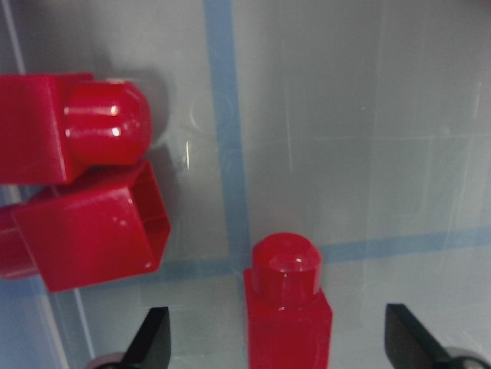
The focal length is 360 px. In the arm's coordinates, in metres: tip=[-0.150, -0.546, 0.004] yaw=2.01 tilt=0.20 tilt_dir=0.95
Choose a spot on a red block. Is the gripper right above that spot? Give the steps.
Red block: at (288, 304)
Spot straight below the gripper: (275, 313)
Gap right in the picture ~ 0.002 m
Gap up in the picture ~ 0.020 m
Picture right, in the arm's axes = (cos(yaw), sin(yaw)) = (cos(2.01), sin(2.01)) = (-0.425, 0.905)
Picture up, in the arm's axes = (-sin(yaw), cos(yaw)) = (-0.905, -0.425)
Move = gap right * picture right + gap up * picture up = 0.002 * (-0.425, 0.905) + 0.020 * (-0.905, -0.425) = (-0.019, -0.007) m
Target = tip + move = (-0.150, -0.546) + (-0.019, -0.007) = (-0.169, -0.553) m
Length of the move = sqrt((-0.019)**2 + (-0.007)**2) = 0.02025 m
Lined up (within 0.02 m)? 0.02025 >= 0.02, so no
